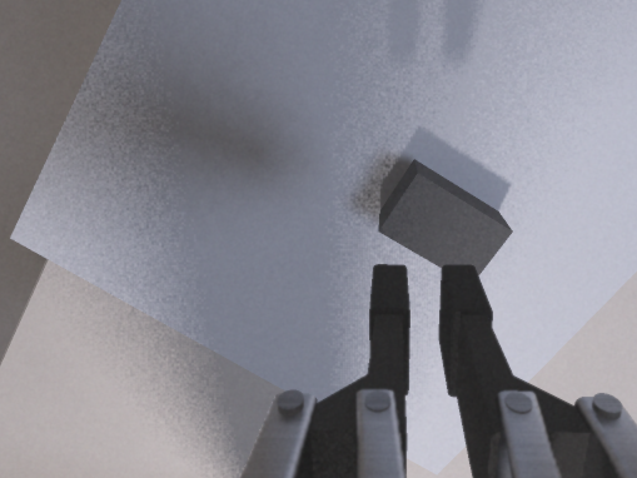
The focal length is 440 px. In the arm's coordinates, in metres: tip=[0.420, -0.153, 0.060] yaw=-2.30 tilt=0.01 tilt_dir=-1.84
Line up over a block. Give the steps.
Block: at (442, 220)
Spot straight below the gripper: (409, 205)
Offset right in the image ≈ 0.017 m
Offset up in the image ≈ -0.009 m
Image right, in the arm's axes = (cos(yaw), sin(yaw)) = (cos(-2.30), sin(-2.30)) = (-0.666, -0.746)
Image up, in the arm's axes = (-sin(yaw), cos(yaw)) = (0.746, -0.666)
Move = offset right × image right + offset up × image up = 0.017 × (-0.666, -0.746) + (-0.009) × (0.746, -0.666) = (-0.018, -0.007) m
Target = tip + move = (0.420, -0.153) + (-0.018, -0.007) = (0.402, -0.160) m
Length of the move = √((-0.018)² + (-0.007)²) = 0.019 m
Lined up before the move (within 0.02 m)? 0.019 < 0.02, so yes
